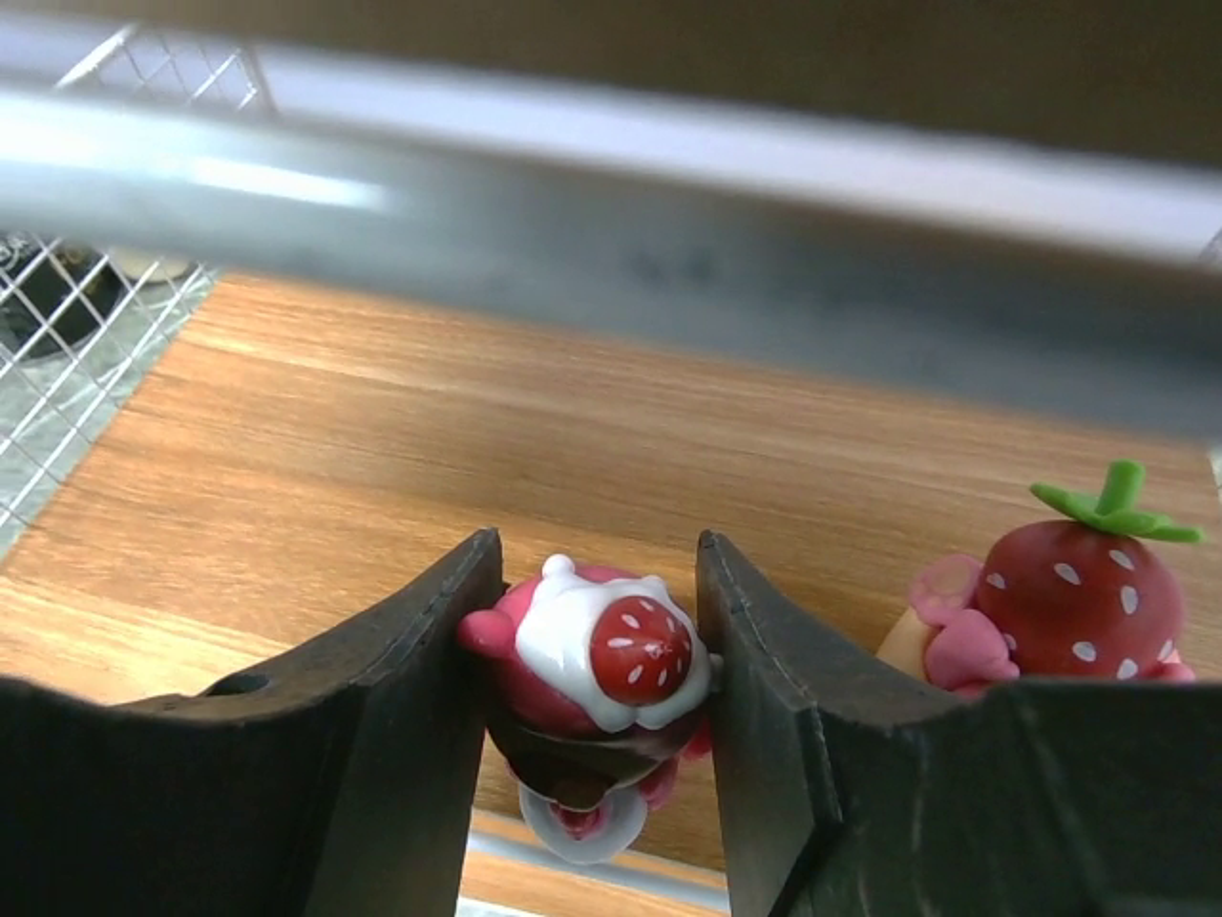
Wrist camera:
Planning a pinch grasp on the strawberry-topped pink figurine located at <600, 667>: how wide is it (centimeters)? Roughly is fine.

4 cm.

Not the pixel distance, the real one: how far is the strawberry-topped pink figurine located at <600, 667> from the strawberry-topped toy located at <1066, 597> (centimeters)? Roughly is fine.

8 cm.

Where along the depth axis is the strawberry-topped toy located at <1066, 597>, counting from the camera (centimeters)? Roughly is fine.

12 cm.

